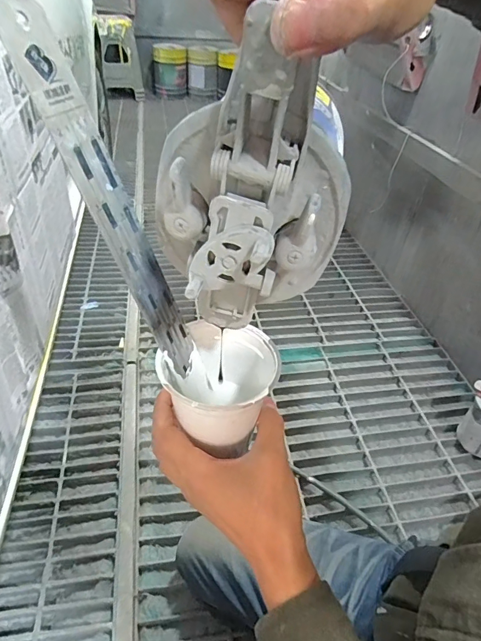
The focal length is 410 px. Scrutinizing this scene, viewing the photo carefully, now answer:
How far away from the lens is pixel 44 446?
907mm

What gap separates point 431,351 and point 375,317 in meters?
0.202

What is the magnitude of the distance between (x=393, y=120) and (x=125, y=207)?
1344mm

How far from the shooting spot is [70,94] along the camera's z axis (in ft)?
0.752

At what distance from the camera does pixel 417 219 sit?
1.310 metres

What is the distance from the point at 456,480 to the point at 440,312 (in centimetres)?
51.2

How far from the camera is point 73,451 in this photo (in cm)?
90.9

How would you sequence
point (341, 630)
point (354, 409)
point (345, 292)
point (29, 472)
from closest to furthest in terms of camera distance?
point (341, 630) < point (29, 472) < point (354, 409) < point (345, 292)

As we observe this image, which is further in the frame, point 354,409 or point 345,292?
point 345,292

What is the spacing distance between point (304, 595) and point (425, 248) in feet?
4.048

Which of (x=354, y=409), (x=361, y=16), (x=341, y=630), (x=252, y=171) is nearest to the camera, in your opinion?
(x=361, y=16)

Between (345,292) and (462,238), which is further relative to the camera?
(345,292)

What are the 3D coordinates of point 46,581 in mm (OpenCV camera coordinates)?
(-349, 470, 712)

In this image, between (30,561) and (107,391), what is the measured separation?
1.329 feet

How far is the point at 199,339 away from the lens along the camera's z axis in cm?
32.4

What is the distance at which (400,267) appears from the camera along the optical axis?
55.89 inches

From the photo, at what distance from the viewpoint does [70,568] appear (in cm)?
72.9

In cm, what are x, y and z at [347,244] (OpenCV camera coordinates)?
(42.5, -29.9, 166.6)

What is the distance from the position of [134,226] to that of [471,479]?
3.168 feet

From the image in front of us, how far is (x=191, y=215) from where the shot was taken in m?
0.224

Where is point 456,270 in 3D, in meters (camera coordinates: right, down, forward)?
(0.598, -0.136, 1.158)

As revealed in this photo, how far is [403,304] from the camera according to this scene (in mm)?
1387
